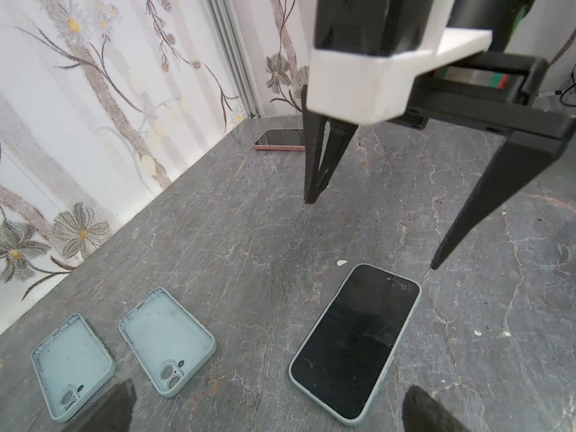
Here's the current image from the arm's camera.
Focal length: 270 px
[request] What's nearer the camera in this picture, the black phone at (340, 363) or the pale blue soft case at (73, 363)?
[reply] the black phone
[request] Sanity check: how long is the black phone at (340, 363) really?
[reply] Around 14.8 cm, longest side.
